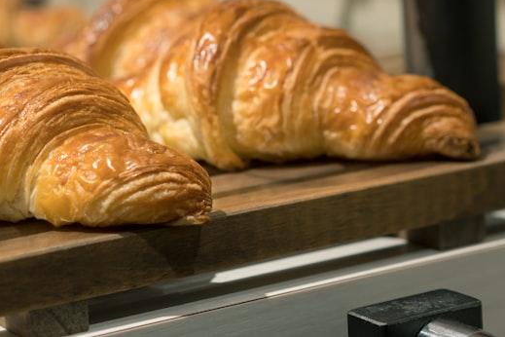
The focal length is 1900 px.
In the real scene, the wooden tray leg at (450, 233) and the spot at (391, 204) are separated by 3.6 centimetres, point to point.
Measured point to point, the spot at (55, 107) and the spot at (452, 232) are 18.0 centimetres apart.
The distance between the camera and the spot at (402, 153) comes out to 76.8 centimetres.
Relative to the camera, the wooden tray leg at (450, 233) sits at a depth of 75.8 centimetres.
